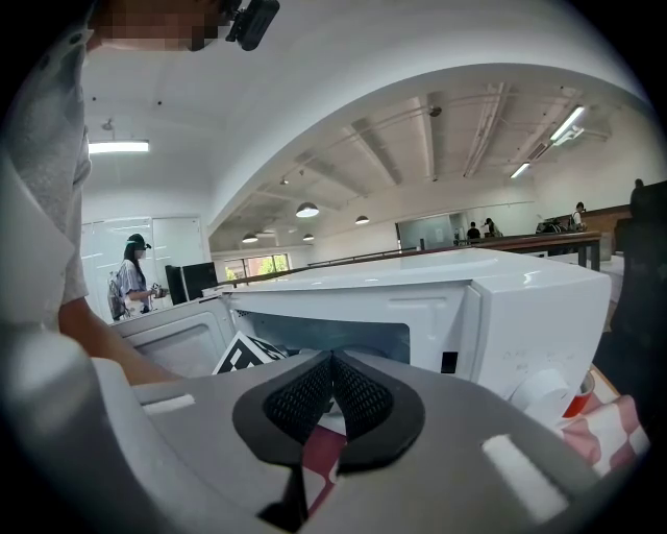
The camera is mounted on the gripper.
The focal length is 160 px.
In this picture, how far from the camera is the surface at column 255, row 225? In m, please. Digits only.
5.61
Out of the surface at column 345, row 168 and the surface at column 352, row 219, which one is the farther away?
surface at column 352, row 219
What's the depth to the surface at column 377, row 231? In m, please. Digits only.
5.83
